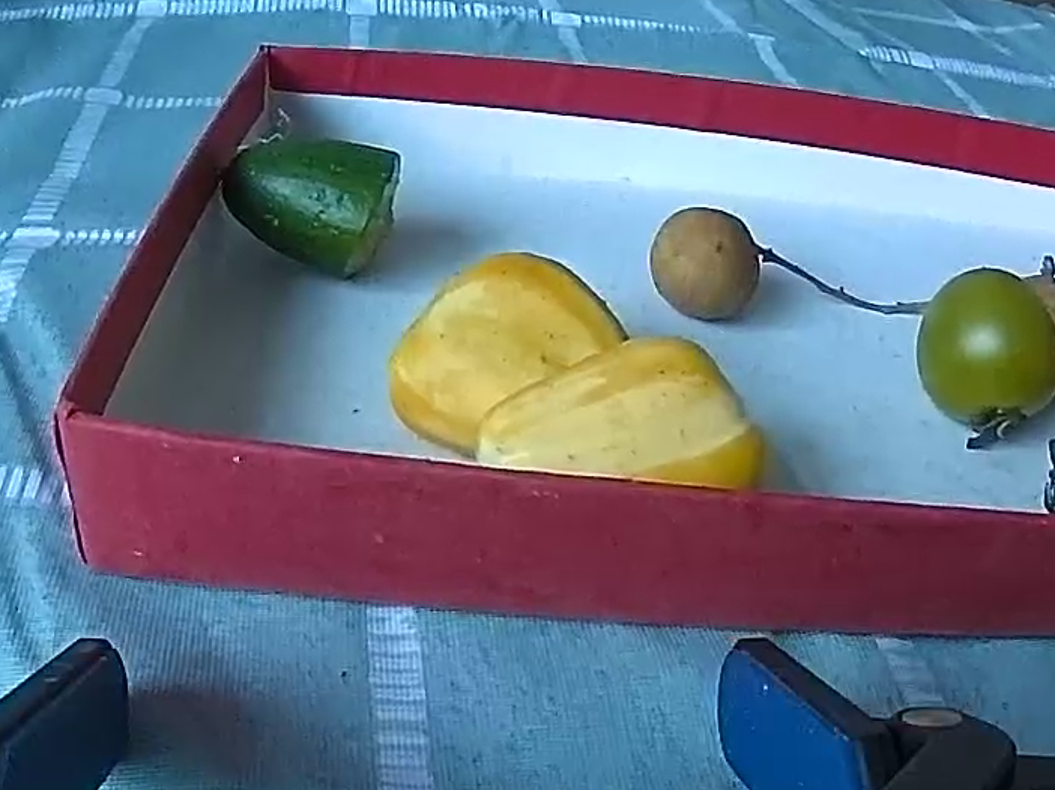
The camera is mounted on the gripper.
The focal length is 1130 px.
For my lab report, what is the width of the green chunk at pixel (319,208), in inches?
1.7 in.
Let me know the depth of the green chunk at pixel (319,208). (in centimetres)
25.7 cm.
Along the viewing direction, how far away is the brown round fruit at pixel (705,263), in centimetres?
25.3 cm.
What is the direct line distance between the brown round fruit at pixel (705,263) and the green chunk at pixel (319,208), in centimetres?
9.0 cm.
